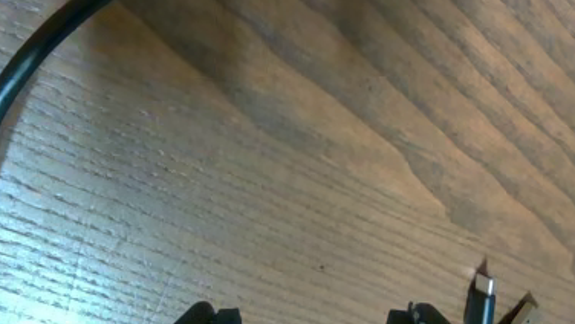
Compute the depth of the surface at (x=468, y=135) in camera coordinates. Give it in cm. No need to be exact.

17

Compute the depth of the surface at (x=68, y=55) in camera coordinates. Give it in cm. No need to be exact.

12

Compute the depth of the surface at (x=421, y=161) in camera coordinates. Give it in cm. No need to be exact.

17

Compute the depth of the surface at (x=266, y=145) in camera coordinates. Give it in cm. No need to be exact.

15

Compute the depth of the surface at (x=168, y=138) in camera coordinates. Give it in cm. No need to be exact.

14

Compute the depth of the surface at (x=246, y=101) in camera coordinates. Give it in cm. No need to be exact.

14

